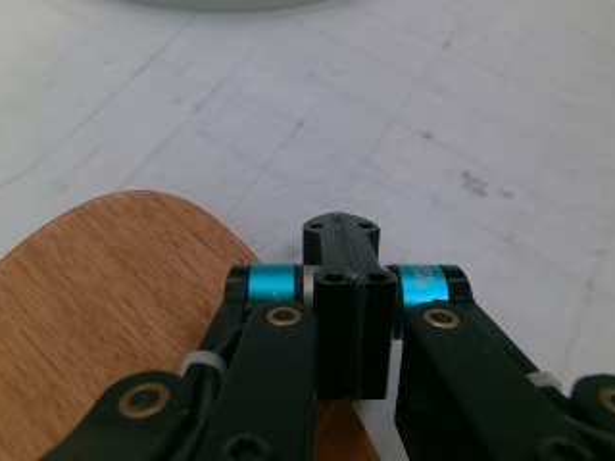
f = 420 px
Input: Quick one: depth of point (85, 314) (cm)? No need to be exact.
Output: 10 cm
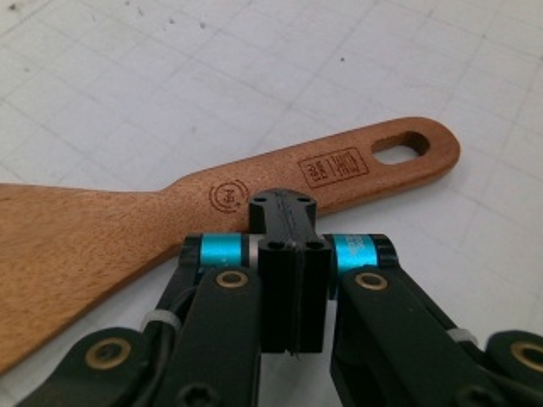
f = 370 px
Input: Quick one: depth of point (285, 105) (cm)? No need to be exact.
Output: 14 cm
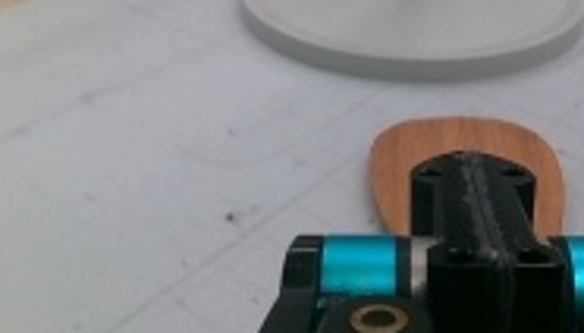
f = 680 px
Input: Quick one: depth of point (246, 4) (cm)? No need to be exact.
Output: 40 cm
